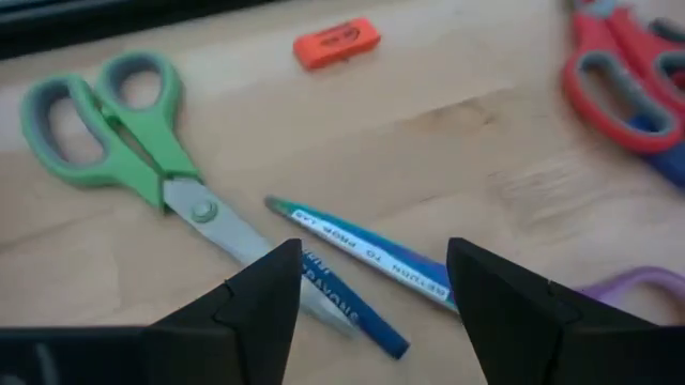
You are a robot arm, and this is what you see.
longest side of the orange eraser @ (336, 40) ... 4.9 centimeters
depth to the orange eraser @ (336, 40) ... 19.6 centimeters
